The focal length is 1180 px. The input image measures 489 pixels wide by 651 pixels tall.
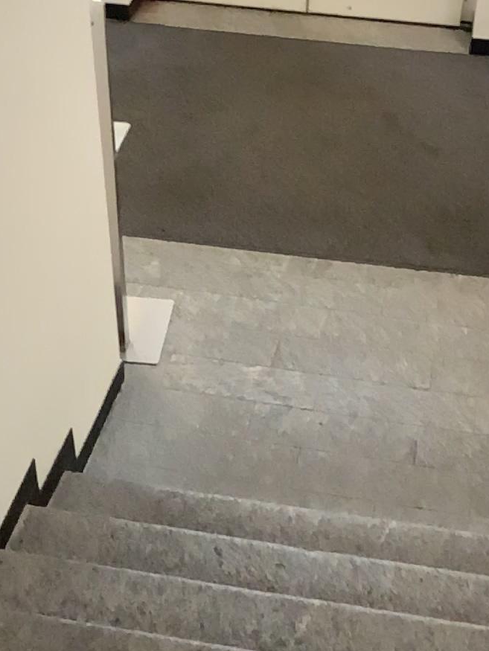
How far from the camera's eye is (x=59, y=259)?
11.6ft

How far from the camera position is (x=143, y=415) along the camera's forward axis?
13.9 ft

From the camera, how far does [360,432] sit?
4201mm

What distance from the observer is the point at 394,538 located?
11.8 feet

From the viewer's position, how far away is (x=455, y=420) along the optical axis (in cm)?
425

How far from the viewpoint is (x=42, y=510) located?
350 cm

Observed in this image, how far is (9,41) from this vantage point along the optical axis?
9.69 feet

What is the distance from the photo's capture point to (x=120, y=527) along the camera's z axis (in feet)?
11.3
